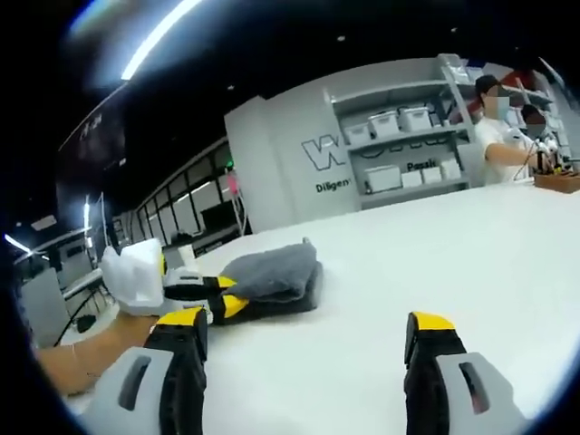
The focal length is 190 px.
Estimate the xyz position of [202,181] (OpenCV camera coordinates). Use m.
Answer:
(-2.181, -0.983, 3.802)

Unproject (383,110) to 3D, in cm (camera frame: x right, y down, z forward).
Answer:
(110.2, -153.7, 204.1)

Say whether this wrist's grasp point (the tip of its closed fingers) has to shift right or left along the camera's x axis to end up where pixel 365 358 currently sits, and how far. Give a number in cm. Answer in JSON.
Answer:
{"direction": "right", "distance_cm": 4.7}

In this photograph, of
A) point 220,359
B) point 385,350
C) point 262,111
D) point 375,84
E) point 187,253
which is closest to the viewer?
point 385,350

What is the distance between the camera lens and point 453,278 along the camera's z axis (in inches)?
7.39

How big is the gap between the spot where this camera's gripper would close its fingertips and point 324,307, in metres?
0.125

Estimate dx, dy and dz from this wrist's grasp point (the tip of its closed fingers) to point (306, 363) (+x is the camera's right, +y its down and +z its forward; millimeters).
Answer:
(-6, 75, 20)

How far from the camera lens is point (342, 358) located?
0.144 meters

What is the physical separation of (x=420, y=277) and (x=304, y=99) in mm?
2911

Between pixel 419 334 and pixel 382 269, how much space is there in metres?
0.236

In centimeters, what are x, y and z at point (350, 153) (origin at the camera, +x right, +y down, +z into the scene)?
(65.6, -95.7, 236.3)

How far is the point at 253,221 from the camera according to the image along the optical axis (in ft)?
9.338

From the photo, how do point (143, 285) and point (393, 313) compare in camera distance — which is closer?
point (143, 285)

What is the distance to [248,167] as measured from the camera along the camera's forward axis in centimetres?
269.3

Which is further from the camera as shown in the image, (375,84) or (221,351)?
(375,84)

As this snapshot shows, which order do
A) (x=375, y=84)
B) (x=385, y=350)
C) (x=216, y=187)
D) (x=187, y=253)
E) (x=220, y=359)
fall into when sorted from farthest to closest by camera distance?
1. (x=216, y=187)
2. (x=375, y=84)
3. (x=187, y=253)
4. (x=220, y=359)
5. (x=385, y=350)

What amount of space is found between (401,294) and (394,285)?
1.09 inches

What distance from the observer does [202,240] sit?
87.04 inches

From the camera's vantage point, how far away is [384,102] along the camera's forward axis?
74.80 inches

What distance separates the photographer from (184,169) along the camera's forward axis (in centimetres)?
393.4

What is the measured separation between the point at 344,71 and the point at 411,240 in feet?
9.627

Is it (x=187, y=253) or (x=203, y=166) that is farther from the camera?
(x=203, y=166)

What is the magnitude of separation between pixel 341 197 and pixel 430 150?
1.446m

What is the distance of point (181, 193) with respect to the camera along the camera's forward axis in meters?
4.096

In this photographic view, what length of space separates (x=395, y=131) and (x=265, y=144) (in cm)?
175.6

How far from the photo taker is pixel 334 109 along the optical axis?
6.292 ft

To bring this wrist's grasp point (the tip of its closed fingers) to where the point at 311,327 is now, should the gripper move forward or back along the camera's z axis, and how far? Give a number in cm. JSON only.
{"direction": "forward", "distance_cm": 7.6}
